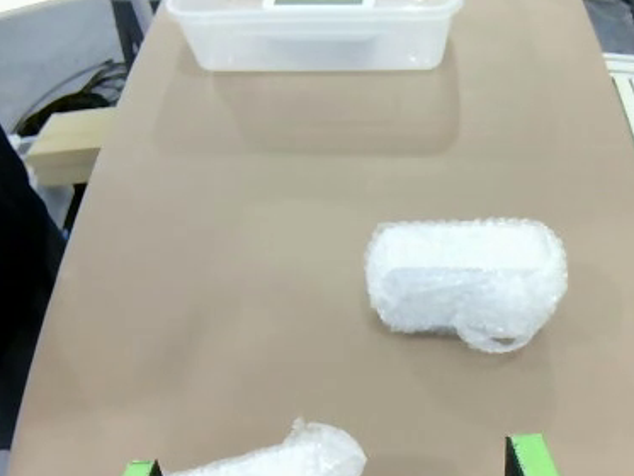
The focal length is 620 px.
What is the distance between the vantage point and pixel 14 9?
919 millimetres

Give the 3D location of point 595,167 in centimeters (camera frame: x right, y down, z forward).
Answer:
(29.2, -7.8, 60.4)

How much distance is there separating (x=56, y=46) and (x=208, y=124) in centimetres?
208.7

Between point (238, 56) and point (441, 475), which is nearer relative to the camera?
point (441, 475)

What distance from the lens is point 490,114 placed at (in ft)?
2.153

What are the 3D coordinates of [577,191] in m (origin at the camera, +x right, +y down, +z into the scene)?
(0.263, -0.051, 0.589)

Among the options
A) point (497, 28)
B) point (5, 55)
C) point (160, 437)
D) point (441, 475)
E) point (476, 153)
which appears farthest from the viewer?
point (5, 55)

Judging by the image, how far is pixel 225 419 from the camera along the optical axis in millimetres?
488

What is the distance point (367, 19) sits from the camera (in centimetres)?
62.2

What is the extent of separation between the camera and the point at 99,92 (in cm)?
207.9

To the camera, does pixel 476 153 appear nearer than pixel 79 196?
Yes

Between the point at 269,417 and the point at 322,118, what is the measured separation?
33.7cm

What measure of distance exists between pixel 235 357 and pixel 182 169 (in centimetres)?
23.0

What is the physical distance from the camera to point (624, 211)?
57.0 centimetres

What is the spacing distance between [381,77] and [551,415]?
1.390 ft

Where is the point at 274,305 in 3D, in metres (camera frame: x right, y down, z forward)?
(-0.038, 0.059, 0.545)

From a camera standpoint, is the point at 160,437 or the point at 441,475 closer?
the point at 441,475

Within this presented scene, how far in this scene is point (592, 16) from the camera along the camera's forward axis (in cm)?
213.0

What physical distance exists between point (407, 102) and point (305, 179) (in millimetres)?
154

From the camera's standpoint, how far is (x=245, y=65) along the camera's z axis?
0.712 metres

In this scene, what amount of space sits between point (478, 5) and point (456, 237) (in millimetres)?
449

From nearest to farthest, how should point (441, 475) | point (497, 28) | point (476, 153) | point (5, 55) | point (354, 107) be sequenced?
1. point (441, 475)
2. point (476, 153)
3. point (354, 107)
4. point (497, 28)
5. point (5, 55)

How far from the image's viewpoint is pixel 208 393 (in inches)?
19.78
